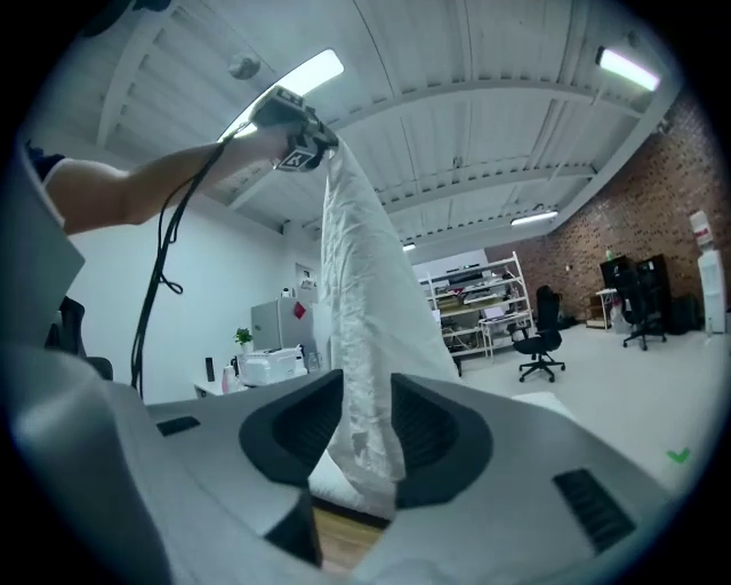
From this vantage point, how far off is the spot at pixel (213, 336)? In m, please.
I'd say 1.300 meters.

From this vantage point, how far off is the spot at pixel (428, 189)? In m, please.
I'd say 2.262 meters.

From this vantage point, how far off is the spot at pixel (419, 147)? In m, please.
I'd say 1.542 meters.

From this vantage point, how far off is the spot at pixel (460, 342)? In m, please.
I'd say 3.182 meters.

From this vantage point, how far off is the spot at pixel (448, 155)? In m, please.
I'd say 1.650 meters.

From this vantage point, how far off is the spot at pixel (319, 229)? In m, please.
I'd say 2.921 meters.

